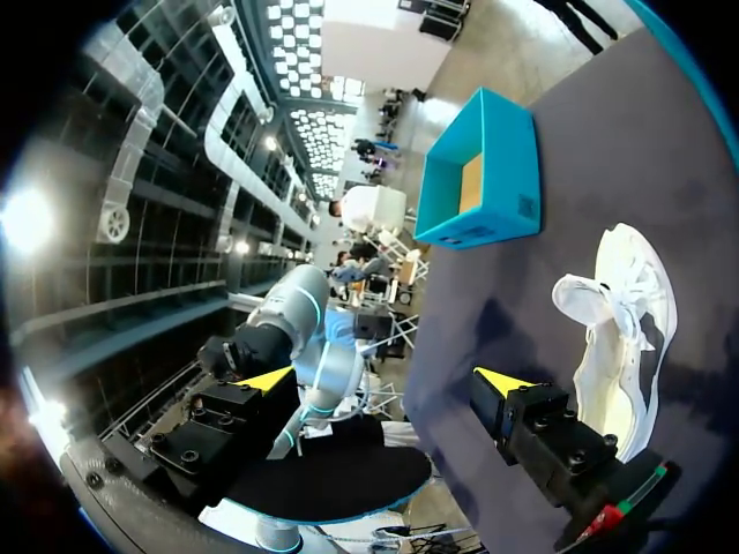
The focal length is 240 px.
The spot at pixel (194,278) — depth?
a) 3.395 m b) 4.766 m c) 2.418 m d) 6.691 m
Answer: b)
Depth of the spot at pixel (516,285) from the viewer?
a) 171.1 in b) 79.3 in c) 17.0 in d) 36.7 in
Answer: c)
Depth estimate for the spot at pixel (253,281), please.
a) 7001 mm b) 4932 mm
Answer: a)
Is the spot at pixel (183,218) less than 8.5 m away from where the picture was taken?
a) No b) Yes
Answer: b)
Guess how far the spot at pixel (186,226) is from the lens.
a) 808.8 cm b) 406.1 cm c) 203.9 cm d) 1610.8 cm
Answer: b)
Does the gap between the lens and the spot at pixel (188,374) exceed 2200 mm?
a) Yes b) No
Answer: a)
